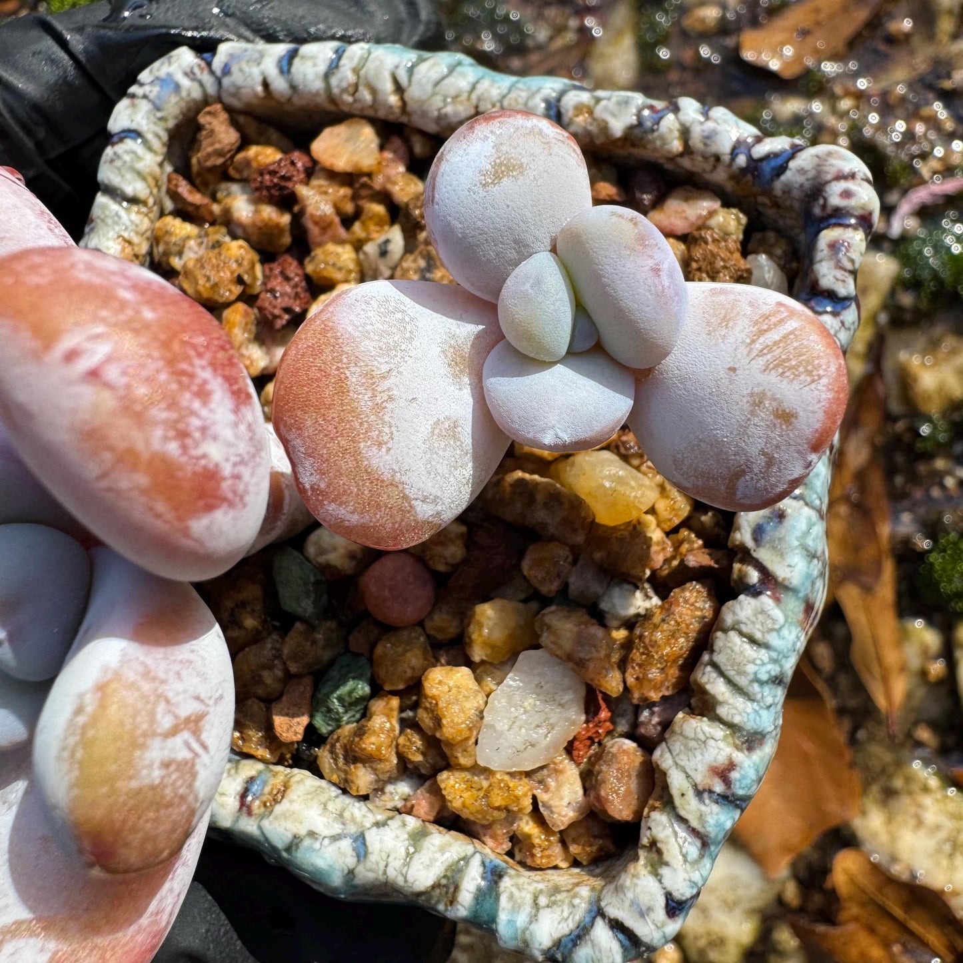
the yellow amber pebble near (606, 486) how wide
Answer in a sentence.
It's about 0.7 centimetres across.
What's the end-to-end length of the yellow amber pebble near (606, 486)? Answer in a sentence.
It measures roughly 1.1 centimetres.
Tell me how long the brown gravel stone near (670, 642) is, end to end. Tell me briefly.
1.4 centimetres or so.
